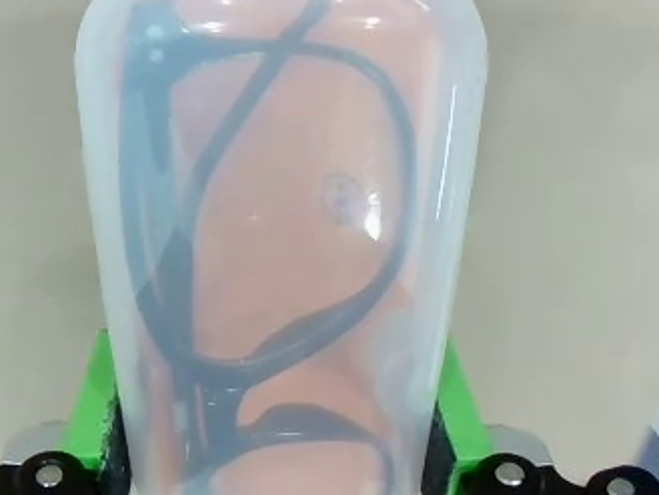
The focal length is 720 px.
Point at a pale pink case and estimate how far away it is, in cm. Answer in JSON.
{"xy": [269, 199], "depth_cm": 10.5}
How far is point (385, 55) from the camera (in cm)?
9.9
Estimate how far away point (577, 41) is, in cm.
20.2
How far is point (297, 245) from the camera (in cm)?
10.8
